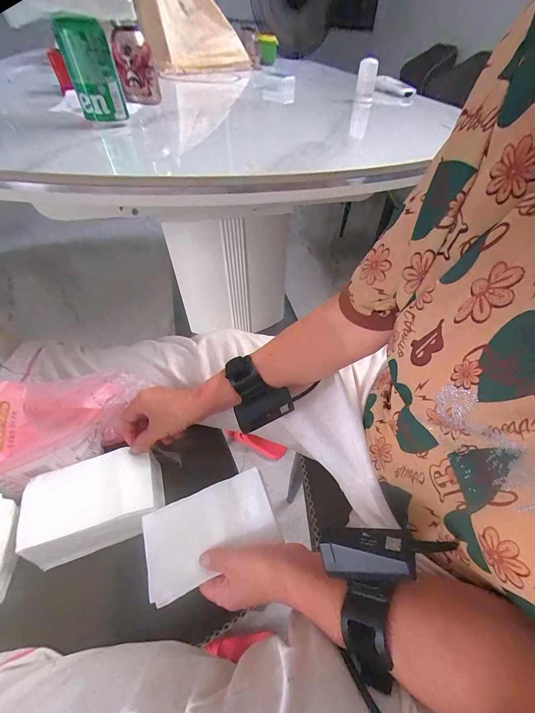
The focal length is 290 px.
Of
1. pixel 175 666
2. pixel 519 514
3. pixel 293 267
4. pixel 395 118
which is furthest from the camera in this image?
pixel 293 267

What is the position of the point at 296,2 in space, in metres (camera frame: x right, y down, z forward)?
(0.157, -1.740, 1.566)

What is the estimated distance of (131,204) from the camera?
41.0cm

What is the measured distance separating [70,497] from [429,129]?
1342 mm

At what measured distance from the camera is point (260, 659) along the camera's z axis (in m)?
0.22

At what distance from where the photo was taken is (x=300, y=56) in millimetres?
1728

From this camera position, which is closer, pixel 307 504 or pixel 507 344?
pixel 507 344

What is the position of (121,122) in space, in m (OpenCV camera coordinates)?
(-0.233, -0.376, 0.523)

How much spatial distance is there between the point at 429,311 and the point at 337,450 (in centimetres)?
20.2

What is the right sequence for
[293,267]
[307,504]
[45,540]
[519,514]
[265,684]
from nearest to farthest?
[519,514] < [265,684] < [45,540] < [307,504] < [293,267]

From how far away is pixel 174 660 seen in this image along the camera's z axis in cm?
24.0

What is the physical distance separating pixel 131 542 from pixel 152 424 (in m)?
0.15

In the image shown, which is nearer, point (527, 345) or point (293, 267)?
point (527, 345)

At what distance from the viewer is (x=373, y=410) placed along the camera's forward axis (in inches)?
13.09

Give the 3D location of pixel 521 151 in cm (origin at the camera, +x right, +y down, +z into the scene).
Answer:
(14.1, -11.2, 15.8)

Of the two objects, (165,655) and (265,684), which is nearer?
(265,684)

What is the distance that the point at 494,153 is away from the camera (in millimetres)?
170

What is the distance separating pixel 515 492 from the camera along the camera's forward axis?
0.15m

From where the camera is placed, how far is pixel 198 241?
104.1 centimetres

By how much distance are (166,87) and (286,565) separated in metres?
1.19

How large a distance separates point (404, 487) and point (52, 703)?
1.091 ft

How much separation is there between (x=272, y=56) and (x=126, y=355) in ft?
5.40

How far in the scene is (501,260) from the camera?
17.4 centimetres
